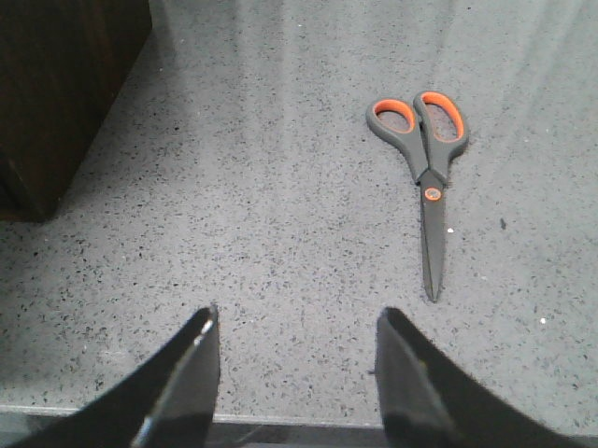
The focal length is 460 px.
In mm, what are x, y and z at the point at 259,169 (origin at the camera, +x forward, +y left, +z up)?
(336, 32, 33)

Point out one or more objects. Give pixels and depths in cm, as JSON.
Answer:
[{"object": "scissors", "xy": [429, 178], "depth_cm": 32.6}]

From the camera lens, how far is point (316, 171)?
33.7 centimetres

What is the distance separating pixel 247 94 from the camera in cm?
39.4

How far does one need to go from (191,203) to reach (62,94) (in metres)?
0.107

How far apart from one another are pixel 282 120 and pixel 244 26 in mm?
154

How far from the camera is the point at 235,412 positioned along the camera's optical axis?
0.227 meters

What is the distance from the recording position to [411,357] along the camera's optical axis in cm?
8.9

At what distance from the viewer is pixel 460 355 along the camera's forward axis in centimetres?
24.9

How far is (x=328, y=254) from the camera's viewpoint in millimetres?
290

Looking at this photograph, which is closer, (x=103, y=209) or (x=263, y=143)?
(x=103, y=209)

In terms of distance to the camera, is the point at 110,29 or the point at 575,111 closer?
the point at 110,29

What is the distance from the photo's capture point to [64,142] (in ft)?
1.004

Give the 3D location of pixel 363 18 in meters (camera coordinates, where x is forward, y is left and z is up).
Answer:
(0.486, -0.065, 0.207)

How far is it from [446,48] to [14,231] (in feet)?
1.316

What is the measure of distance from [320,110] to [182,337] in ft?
1.020

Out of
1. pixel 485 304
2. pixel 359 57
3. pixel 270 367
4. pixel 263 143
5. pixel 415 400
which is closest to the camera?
pixel 415 400

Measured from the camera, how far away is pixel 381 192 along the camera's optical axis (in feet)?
1.068
